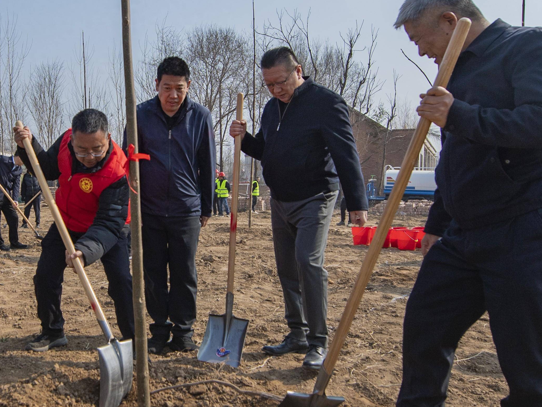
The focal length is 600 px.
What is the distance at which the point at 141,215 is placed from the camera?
3615 millimetres

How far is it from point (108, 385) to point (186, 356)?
1094 millimetres

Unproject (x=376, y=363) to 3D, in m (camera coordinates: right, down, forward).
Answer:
(0.64, 0.98, 3.71)

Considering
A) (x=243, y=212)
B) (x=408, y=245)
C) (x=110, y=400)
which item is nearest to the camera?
(x=110, y=400)

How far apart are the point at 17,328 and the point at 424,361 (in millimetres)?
3233

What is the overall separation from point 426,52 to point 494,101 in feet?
1.19

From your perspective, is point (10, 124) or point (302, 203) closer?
point (302, 203)

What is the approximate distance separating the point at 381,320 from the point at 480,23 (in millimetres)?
2903

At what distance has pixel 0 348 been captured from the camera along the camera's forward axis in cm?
386

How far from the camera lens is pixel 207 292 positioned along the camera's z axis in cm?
585

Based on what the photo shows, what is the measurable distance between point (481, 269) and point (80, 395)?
6.15ft

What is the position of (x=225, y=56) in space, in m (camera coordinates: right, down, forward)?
(-1.97, -6.21, 25.47)

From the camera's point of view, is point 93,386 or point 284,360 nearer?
point 93,386

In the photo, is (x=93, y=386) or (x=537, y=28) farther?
(x=93, y=386)

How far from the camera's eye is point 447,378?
8.27ft

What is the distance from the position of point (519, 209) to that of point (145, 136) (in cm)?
233

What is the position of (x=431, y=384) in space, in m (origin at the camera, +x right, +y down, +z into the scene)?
(0.65, 0.74, 2.50)

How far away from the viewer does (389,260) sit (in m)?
8.05

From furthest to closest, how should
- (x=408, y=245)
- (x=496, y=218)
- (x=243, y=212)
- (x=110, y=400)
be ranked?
(x=243, y=212) → (x=408, y=245) → (x=110, y=400) → (x=496, y=218)

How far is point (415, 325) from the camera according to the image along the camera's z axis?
2.47 meters

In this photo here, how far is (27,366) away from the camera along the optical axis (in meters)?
3.46

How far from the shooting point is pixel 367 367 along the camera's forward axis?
3625mm

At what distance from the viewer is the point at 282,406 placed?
2.38m
